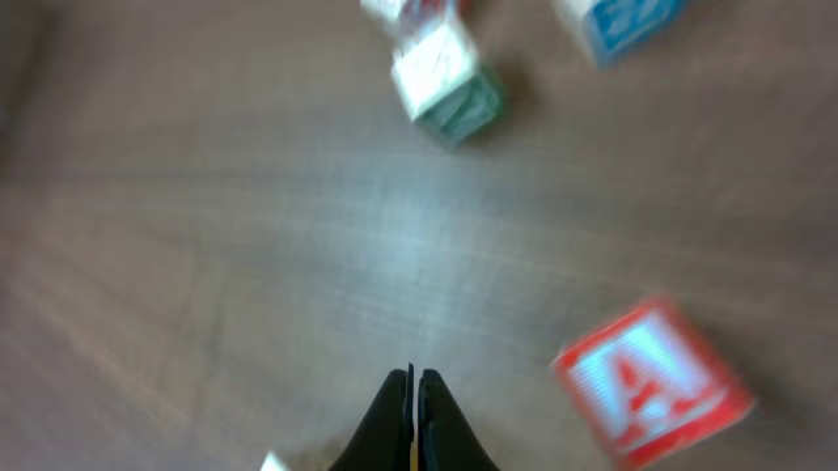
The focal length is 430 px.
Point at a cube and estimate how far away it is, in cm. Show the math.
Pixel: (447, 84)
Edge pixels: (416, 42), (475, 132)
Apparent size = √((475 - 416)² + (132 - 42)²) = 108 px
Real size ≈ 4.1 cm
Depth = focal length · real size / apparent size = 430 · 4.1 / 108 = 16.3 cm
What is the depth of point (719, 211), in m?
0.124
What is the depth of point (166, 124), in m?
0.332
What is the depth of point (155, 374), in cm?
25.9
